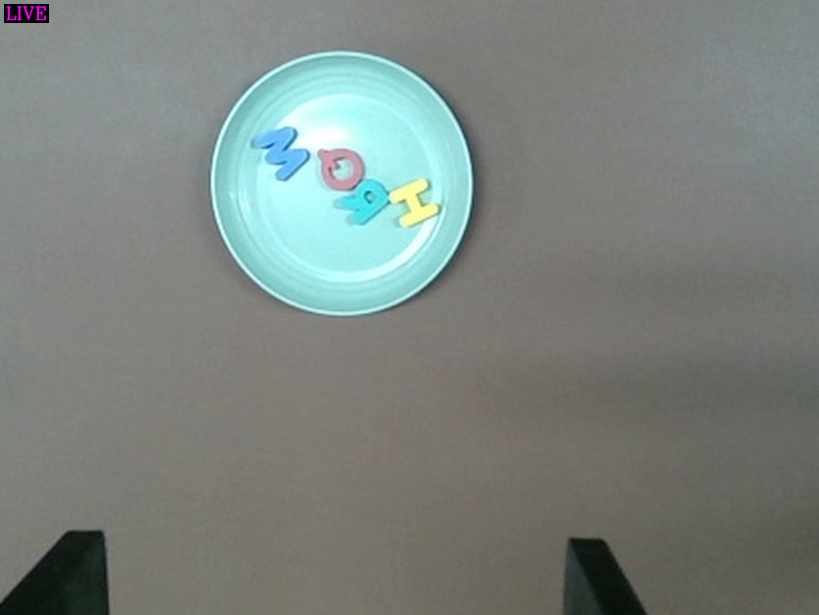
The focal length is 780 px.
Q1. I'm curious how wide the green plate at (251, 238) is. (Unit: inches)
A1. 7.9 in

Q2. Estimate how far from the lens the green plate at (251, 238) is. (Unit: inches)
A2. 24.1 in

